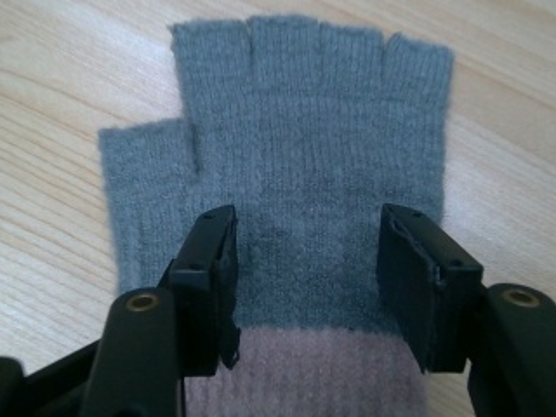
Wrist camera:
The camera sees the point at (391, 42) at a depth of 136 mm.
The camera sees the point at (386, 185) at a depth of 107 mm.
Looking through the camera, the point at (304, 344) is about 117 mm away.
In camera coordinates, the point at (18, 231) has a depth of 122 mm.
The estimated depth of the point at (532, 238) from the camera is 123 mm.
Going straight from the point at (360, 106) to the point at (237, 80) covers 44 mm.
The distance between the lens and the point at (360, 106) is 116 mm.
